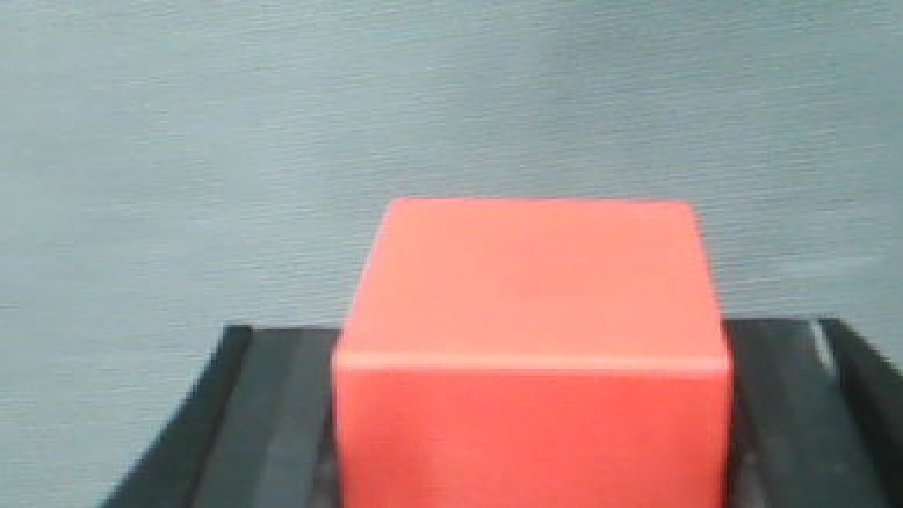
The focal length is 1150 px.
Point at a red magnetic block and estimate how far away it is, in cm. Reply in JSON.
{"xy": [532, 360], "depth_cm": 9.4}
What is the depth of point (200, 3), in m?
0.293
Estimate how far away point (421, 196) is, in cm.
28.1
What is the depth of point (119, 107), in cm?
29.7
